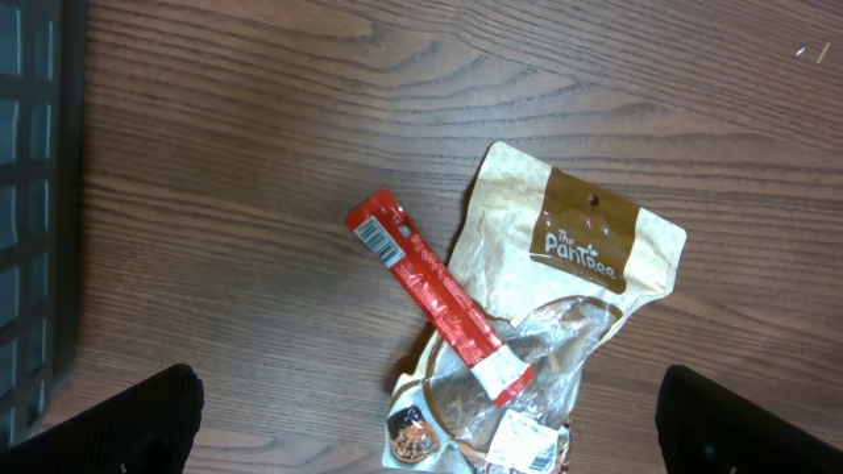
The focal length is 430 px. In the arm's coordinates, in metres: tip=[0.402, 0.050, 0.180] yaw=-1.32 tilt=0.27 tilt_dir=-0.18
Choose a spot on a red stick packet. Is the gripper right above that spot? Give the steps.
Red stick packet: at (378, 221)
Spot straight below the gripper: (389, 233)
Offset right in the image ≈ -0.007 m
Offset up in the image ≈ 0.008 m
Image right, in the arm's axes = (cos(yaw), sin(yaw)) = (cos(-1.32), sin(-1.32)) = (0.248, -0.969)
Image up, in the arm's axes = (-sin(yaw), cos(yaw)) = (0.969, 0.248)
Move = offset right × image right + offset up × image up = -0.007 × (0.248, -0.969) + 0.008 × (0.969, 0.248) = (0.006, 0.009) m
Target = tip + move = (0.402, 0.050) + (0.006, 0.009) = (0.408, 0.059) m
Length of the move = √(0.006² + 0.009²) = 0.011 m
Lined up (within 0.02 m)? 0.011 < 0.02, so yes
